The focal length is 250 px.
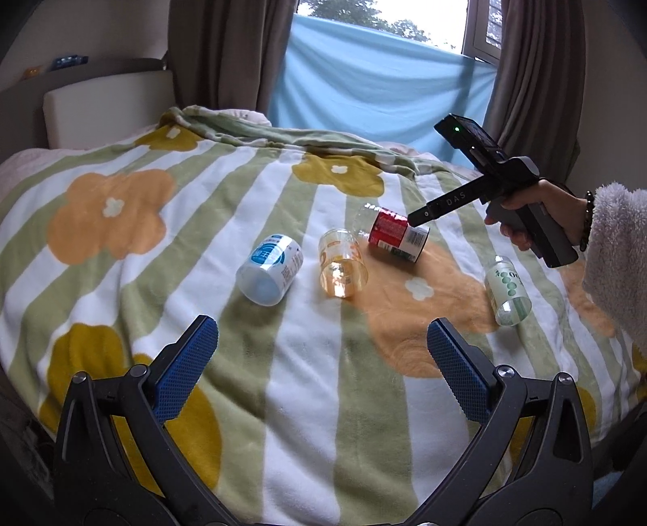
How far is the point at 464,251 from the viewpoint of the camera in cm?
43.3

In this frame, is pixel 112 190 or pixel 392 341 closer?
pixel 392 341

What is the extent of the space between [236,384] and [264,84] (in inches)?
38.05

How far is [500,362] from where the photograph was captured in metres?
0.234

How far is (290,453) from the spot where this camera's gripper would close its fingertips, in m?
0.127

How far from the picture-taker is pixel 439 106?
919 millimetres

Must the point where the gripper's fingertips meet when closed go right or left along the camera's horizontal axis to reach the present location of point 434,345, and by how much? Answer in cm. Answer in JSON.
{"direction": "right", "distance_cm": 5.3}

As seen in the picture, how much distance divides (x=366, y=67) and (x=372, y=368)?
1078 mm

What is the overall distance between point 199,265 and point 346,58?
993 millimetres

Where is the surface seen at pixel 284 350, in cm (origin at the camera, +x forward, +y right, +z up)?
(22.9, -3.7, -9.7)

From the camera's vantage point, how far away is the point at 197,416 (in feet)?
0.495

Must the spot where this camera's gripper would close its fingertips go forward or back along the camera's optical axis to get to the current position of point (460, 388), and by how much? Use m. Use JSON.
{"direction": "back", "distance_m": 0.055}

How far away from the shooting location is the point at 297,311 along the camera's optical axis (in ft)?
0.899

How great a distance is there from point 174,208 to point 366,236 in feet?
1.108

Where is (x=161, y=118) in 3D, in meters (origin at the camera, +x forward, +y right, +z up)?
(0.602, -0.523, 0.430)

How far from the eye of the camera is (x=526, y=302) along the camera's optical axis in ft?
0.857

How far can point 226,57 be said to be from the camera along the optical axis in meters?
0.636

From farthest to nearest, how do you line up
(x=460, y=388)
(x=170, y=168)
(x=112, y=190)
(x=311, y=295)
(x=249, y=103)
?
(x=249, y=103), (x=170, y=168), (x=112, y=190), (x=311, y=295), (x=460, y=388)

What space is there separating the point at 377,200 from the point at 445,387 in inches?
15.89

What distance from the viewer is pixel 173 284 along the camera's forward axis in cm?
26.6

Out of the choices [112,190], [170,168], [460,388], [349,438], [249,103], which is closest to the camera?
[460,388]

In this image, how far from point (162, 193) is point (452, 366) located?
0.497 meters

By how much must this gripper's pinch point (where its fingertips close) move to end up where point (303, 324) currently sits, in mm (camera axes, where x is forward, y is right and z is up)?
(130, -21, -44)

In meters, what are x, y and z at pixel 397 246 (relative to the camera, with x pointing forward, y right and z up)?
(0.379, 0.116, 0.007)

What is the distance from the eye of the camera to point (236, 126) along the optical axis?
2.139 ft

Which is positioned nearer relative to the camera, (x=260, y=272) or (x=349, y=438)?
(x=349, y=438)
